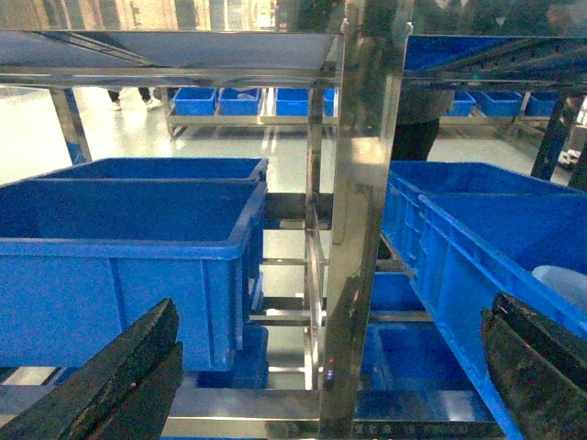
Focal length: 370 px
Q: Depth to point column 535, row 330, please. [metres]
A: Somewhere near 0.082 metres.
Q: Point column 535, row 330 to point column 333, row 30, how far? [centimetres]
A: Just about 20.7 centimetres.
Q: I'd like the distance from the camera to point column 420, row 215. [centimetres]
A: I'd say 62.5 centimetres.
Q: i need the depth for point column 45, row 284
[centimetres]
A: About 41.1 centimetres from the camera.
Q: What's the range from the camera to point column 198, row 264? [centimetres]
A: It's 39.6 centimetres away.
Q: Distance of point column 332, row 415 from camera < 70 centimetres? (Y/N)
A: Y.
